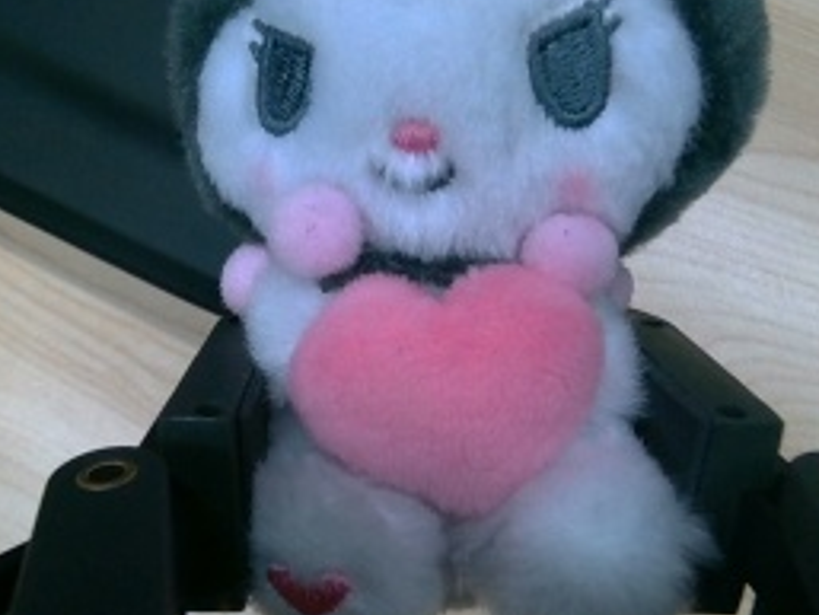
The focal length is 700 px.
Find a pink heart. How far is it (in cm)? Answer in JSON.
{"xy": [441, 383], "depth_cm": 7.2}
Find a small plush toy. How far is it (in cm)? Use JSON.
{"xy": [470, 113], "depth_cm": 7.2}
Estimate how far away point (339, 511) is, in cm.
7.6
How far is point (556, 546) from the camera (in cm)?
7.1
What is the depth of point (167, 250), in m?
0.24
